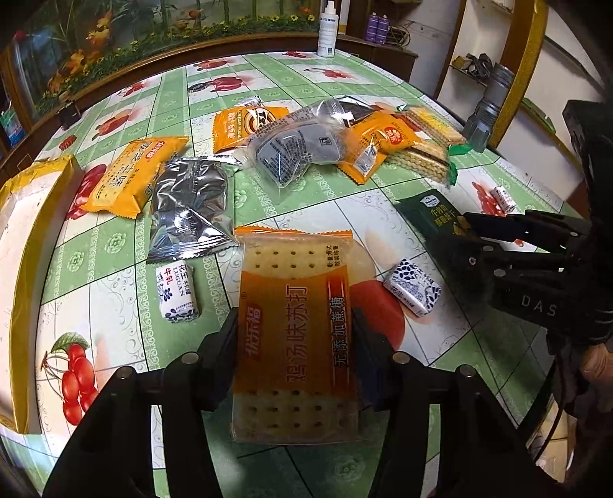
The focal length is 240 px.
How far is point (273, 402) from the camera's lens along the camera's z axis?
0.284ft

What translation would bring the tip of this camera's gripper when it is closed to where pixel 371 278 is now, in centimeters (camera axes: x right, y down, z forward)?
(4.9, -1.8, 1.3)

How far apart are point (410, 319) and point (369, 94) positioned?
1.165 ft

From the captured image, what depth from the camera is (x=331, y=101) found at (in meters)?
0.19

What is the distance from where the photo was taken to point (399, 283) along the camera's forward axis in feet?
0.42

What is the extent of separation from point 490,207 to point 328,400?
25.6 centimetres

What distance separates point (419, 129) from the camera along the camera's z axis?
0.26 metres

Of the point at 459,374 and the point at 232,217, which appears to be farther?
the point at 232,217

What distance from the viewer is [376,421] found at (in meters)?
0.10

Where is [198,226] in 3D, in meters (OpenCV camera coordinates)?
(-0.058, -0.015, 0.134)

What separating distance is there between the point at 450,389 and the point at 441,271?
107 mm

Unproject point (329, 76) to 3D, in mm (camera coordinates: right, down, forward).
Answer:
(64, -323, 347)

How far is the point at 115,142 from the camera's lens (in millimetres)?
226

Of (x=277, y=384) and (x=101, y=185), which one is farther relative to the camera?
(x=101, y=185)

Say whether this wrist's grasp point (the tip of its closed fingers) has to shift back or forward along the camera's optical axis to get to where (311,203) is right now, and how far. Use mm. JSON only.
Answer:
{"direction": "forward", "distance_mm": 43}

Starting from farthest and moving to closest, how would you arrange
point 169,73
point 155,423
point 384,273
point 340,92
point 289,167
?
1. point 169,73
2. point 340,92
3. point 289,167
4. point 384,273
5. point 155,423

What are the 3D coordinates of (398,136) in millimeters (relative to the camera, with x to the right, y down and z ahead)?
(92, -103, 178)

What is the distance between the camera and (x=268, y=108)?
224 millimetres

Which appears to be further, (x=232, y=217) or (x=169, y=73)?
(x=169, y=73)

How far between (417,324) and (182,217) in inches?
6.26

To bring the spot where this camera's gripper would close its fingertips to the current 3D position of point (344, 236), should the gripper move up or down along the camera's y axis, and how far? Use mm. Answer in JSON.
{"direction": "up", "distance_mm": 44}

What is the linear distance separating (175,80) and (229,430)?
0.56 meters

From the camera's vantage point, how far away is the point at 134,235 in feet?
0.50

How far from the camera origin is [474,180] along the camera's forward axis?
21.5 centimetres

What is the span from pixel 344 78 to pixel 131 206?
41.6 centimetres

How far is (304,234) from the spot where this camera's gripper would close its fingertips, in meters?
0.04

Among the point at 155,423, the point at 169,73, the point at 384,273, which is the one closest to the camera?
the point at 155,423
